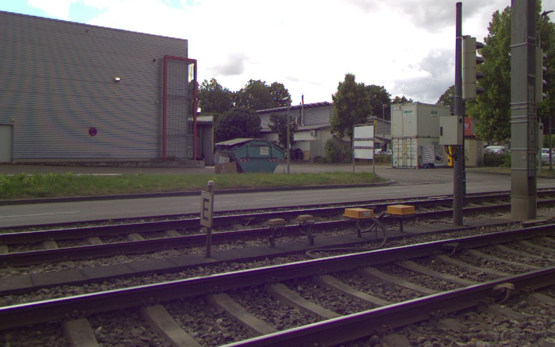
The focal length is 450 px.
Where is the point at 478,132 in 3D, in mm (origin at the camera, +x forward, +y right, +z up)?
(32977, 14218, 2889)

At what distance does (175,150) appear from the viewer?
33.8 meters

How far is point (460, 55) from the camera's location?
27.5 ft

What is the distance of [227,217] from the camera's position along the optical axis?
8641mm

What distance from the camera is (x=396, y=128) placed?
131ft

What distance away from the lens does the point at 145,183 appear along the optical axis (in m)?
15.9

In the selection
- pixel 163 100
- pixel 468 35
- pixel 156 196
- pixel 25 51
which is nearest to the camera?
pixel 468 35

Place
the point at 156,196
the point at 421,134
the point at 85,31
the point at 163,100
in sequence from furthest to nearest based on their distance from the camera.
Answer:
the point at 421,134
the point at 163,100
the point at 85,31
the point at 156,196

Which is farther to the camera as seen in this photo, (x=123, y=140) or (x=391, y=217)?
(x=123, y=140)

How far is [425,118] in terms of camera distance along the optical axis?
39.9 m

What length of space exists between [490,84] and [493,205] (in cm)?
2233

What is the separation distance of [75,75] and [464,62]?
1065 inches

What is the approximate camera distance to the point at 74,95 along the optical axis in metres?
29.0

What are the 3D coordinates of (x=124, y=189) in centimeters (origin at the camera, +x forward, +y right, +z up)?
(1518, -527, -52)

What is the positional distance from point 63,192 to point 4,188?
5.67 ft

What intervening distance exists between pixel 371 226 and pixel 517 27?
5132 millimetres

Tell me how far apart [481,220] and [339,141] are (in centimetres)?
5227

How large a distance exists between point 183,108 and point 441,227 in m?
28.4

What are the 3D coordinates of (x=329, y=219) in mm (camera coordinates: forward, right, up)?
(9538, 1059, -898)

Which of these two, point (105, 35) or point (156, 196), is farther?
point (105, 35)

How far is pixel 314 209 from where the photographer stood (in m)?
9.80

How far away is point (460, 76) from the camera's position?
841 centimetres

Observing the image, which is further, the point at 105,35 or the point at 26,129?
the point at 105,35
